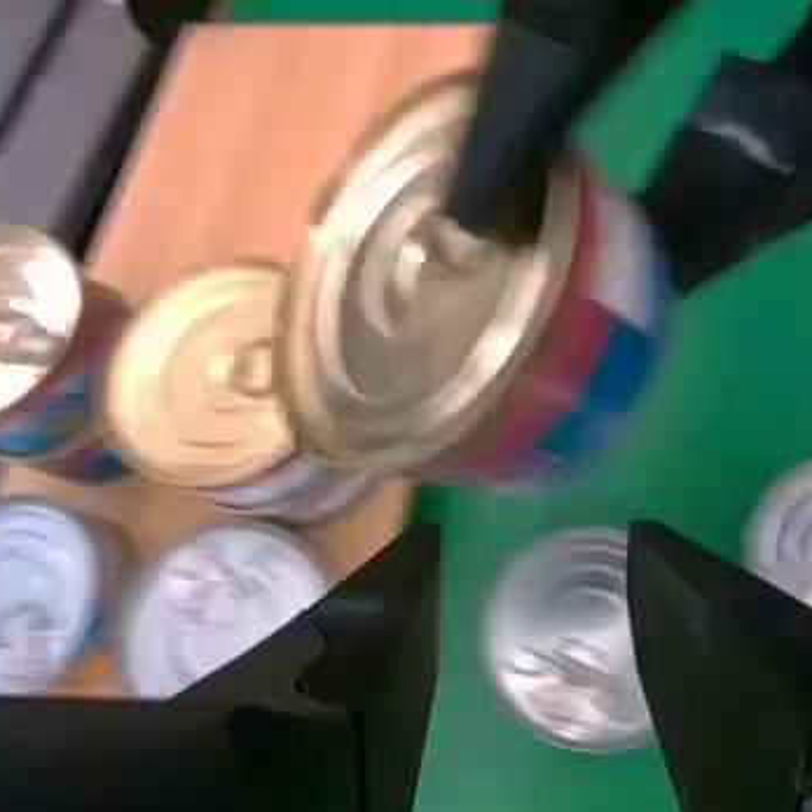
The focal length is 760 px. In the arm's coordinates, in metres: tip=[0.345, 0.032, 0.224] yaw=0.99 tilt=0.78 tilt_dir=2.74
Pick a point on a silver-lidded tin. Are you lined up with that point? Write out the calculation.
Silver-lidded tin: at (574, 637)
Going straight down, the gripper lands at: (586, 684)
Error right in the image ≈ -0.003 m
Error up in the image ≈ 0.018 m
Image right, in the arm's axes = (cos(yaw), sin(yaw)) = (cos(0.99), sin(0.99)) = (0.549, 0.836)
Image up, in the arm's axes = (-sin(yaw), cos(yaw)) = (-0.836, 0.549)
Move = error right × image right + error up × image up = -0.003 × (0.549, 0.836) + 0.018 × (-0.836, 0.549) = (-0.017, 0.007) m
Goal = tip + move = (0.345, 0.032) + (-0.017, 0.007) = (0.328, 0.039) m
Length of the move = √((-0.017)² + 0.007²) = 0.018 m
Lined up (within 0.02 m)? 0.018 < 0.02, so yes
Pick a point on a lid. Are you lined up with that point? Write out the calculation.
Lid: at (415, 260)
Going straight down, the gripper lands at: (586, 684)
Error right in the image ≈ -0.021 m
Error up in the image ≈ 0.064 m
Image right, in the arm's axes = (cos(yaw), sin(yaw)) = (cos(0.99), sin(0.99)) = (0.549, 0.836)
Image up, in the arm's axes = (-sin(yaw), cos(yaw)) = (-0.836, 0.549)
Move = error right × image right + error up × image up = -0.021 × (0.549, 0.836) + 0.064 × (-0.836, 0.549) = (-0.065, 0.018) m
Goal = tip + move = (0.345, 0.032) + (-0.065, 0.018) = (0.280, 0.050) m
Length of the move = √((-0.065)² + 0.018²) = 0.067 m
Lined up (within 0.02 m)? 0.067 ≥ 0.02, so no
